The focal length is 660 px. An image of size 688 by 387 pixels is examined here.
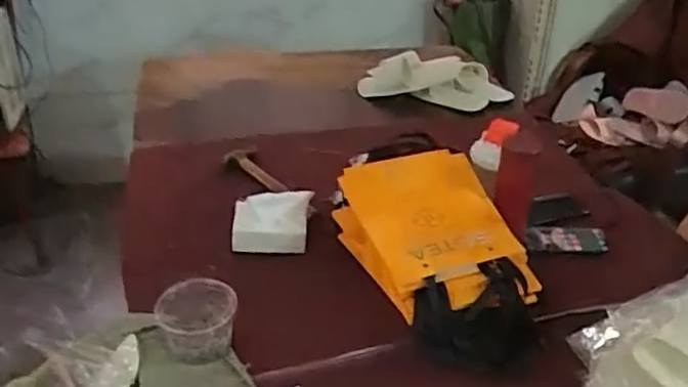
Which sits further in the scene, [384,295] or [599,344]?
[384,295]

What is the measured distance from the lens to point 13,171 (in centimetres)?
193.1

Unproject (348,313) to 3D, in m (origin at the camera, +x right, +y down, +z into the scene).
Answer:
(0.007, 0.183, 1.011)

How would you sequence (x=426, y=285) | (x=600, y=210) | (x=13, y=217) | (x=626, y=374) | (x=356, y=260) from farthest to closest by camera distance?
1. (x=13, y=217)
2. (x=600, y=210)
3. (x=356, y=260)
4. (x=426, y=285)
5. (x=626, y=374)

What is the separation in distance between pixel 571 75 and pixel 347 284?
5.303 feet

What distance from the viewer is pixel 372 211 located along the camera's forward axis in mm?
1097

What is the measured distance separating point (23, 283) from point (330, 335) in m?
1.21

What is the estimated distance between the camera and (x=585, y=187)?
131.5 cm

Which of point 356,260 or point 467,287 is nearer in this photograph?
point 467,287

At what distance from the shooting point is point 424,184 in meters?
1.01

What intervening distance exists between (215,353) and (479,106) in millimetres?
972

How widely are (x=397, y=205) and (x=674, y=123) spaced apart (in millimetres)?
1242

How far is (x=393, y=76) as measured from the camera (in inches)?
62.58

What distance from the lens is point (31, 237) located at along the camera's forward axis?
186.9 centimetres

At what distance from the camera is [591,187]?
1331mm

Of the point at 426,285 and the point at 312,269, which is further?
the point at 312,269

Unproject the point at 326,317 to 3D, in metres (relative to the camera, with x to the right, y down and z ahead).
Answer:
(-0.027, 0.190, 1.015)

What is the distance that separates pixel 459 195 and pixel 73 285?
1234mm

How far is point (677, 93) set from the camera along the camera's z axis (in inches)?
74.67

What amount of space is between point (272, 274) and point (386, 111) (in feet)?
2.04

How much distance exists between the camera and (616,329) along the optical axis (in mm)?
941

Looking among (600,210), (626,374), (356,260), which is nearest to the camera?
(626,374)

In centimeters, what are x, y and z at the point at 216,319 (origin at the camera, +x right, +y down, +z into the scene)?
(-17.5, 17.4, 91.0)
